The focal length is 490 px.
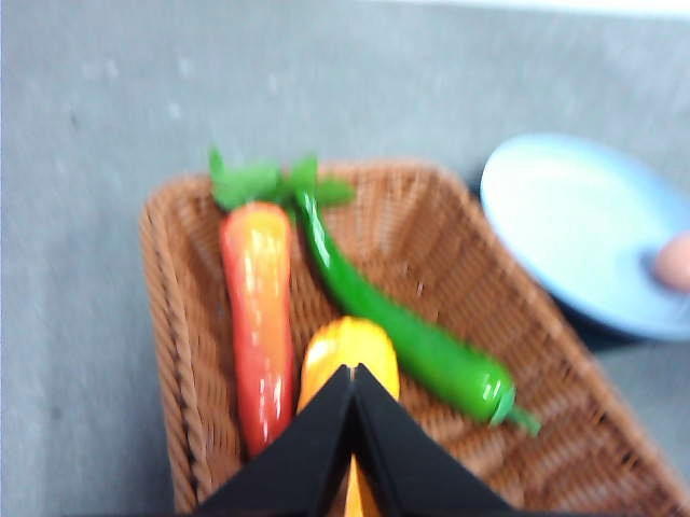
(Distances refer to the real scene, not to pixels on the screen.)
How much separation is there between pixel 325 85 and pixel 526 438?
398 mm

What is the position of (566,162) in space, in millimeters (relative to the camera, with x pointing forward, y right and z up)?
(448, 189, 87)

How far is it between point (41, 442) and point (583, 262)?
14.83 inches

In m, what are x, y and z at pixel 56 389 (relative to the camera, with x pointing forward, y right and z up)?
(0.254, -0.156, -0.068)

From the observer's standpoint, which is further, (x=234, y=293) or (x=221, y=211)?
(x=221, y=211)

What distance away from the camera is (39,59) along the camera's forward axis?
45.3cm

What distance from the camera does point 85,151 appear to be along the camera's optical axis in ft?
1.251

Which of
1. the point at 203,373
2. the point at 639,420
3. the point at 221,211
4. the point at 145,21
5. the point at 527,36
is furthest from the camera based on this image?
the point at 527,36

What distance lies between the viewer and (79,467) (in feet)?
0.760

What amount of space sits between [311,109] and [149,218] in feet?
0.874

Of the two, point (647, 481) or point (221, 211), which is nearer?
point (647, 481)

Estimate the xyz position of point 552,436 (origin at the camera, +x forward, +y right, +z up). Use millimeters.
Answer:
(252, 99, -92)

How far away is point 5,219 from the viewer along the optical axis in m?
0.322

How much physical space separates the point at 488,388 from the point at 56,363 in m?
0.228

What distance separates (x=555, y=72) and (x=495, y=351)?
50.4 cm

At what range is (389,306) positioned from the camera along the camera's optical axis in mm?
283

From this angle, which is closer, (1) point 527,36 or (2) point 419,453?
(2) point 419,453

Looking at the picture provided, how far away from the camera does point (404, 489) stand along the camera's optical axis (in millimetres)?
72

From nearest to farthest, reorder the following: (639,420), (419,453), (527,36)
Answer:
(419,453) → (639,420) → (527,36)

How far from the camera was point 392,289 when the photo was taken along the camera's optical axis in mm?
329

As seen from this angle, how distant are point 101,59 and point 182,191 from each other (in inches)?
11.54

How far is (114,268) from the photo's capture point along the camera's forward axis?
0.311m

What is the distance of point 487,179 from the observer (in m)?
0.396
